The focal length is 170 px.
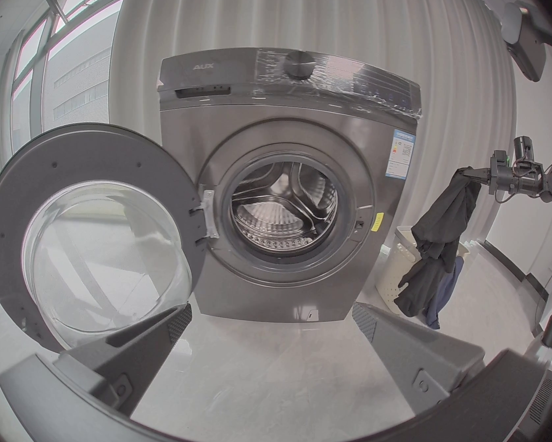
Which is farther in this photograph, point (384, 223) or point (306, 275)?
point (306, 275)

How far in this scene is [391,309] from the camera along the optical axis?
0.657 meters

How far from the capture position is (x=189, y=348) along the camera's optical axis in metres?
0.472

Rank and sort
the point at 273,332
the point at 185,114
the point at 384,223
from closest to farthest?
the point at 185,114 < the point at 384,223 < the point at 273,332

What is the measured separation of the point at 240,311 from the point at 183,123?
595 millimetres

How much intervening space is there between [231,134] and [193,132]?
3.22 inches

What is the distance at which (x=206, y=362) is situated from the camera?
17.34 inches

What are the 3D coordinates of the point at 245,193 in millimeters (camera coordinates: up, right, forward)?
(111, -121, 669)

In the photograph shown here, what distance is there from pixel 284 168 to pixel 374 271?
0.797 m

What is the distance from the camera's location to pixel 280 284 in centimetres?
50.1

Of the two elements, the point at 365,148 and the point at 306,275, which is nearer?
the point at 365,148

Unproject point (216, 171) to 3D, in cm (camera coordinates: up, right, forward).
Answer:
(10.9, -12.9, 35.2)

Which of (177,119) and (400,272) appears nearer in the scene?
(177,119)

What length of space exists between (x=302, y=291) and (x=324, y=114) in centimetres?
48.5

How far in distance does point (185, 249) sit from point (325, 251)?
34.7 centimetres

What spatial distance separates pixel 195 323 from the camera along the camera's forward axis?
22.28 inches

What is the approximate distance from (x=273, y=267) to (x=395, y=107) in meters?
0.487

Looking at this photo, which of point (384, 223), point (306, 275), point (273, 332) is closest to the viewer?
point (384, 223)

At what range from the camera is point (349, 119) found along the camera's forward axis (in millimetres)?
295

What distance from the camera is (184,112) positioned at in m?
0.281

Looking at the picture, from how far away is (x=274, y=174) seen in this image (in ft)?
2.061

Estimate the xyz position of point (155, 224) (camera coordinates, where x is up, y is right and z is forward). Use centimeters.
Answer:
(-0.6, -18.8, 23.3)

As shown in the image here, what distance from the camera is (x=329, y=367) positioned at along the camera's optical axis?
1.511ft
